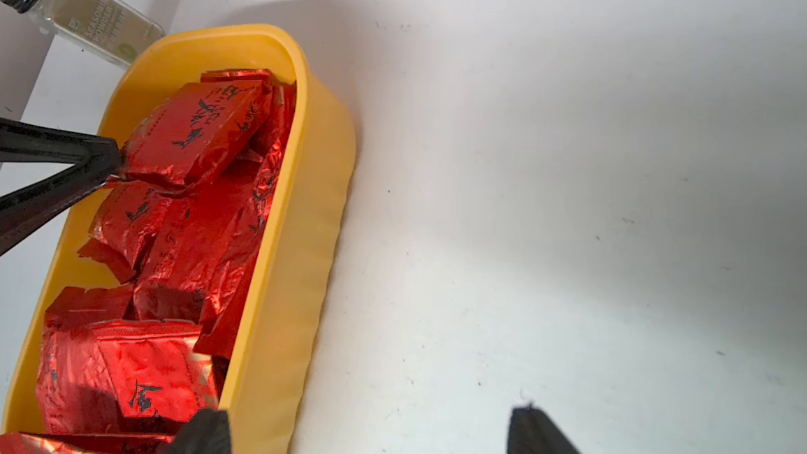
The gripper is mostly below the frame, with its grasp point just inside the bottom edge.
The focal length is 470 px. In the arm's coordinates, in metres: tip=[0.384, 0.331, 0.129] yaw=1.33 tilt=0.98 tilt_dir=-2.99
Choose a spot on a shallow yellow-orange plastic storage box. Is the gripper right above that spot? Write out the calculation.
Shallow yellow-orange plastic storage box: pixel (275, 337)
Going straight down, the gripper lands at: (510, 407)
Offset right in the picture ≈ -0.086 m
Offset up in the picture ≈ 0.025 m
Picture right, in the arm's axes = (cos(yaw), sin(yaw)) = (cos(1.33), sin(1.33)) = (0.238, 0.971)
Picture up, in the arm's axes = (-sin(yaw), cos(yaw)) = (-0.971, 0.238)
Move = offset right × picture right + offset up × picture up = -0.086 × (0.238, 0.971) + 0.025 × (-0.971, 0.238) = (-0.045, -0.078) m
Goal = tip + move = (0.384, 0.331) + (-0.045, -0.078) = (0.339, 0.253) m
Length of the move = √((-0.045)² + (-0.078)²) = 0.090 m
Lined up (within 0.02 m)? 0.090 ≥ 0.02, so no
